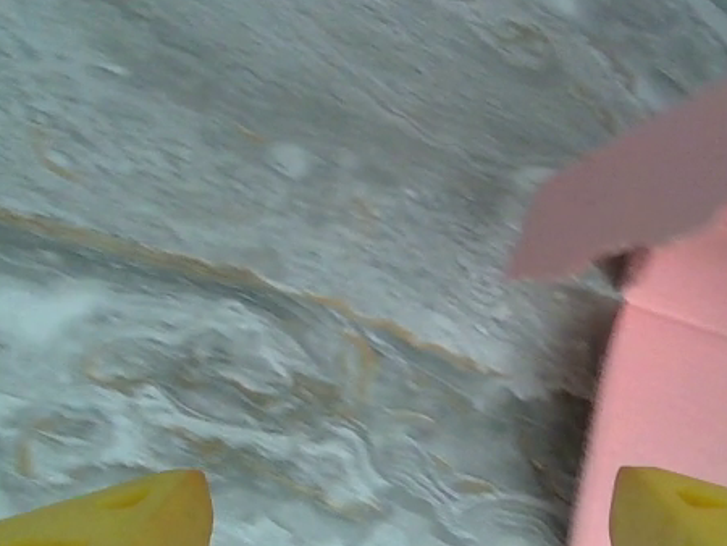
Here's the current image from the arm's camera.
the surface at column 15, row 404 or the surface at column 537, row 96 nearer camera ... surface at column 15, row 404
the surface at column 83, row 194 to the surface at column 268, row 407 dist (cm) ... 7.7
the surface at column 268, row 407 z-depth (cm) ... 18.2
